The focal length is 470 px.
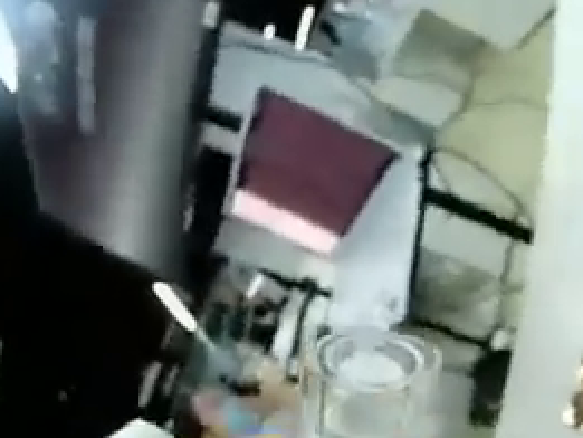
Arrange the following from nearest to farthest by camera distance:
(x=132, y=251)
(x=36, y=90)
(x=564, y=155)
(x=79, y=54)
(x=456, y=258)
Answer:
1. (x=564, y=155)
2. (x=79, y=54)
3. (x=36, y=90)
4. (x=132, y=251)
5. (x=456, y=258)

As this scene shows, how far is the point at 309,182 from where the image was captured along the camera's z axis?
0.75m

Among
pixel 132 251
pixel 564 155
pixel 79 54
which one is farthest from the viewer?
pixel 132 251

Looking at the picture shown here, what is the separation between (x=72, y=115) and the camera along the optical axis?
2.244ft

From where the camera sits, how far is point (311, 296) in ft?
4.74

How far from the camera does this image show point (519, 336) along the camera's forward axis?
0.45 meters

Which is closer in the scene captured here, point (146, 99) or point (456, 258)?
point (146, 99)

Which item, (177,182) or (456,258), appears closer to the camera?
(177,182)

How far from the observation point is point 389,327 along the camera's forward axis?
0.52 m

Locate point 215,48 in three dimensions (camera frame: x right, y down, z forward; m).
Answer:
(-0.095, -0.207, 0.545)

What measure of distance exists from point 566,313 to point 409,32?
328.5 cm

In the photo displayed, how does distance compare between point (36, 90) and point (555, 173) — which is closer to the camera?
point (555, 173)

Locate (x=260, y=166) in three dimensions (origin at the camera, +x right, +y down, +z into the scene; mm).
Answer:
(-50, -84, 756)

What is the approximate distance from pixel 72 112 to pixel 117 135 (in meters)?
0.09

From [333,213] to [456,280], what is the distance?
149.7 cm

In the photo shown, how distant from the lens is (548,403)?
0.35 m

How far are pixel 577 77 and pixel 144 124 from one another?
593 millimetres

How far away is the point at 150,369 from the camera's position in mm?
4467

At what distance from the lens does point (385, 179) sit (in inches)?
26.73

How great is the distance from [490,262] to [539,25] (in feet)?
5.09

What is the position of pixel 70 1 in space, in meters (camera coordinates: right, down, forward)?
(-0.298, -0.285, 0.529)

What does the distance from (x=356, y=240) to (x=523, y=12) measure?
235.2 centimetres

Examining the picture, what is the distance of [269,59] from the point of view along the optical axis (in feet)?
14.66
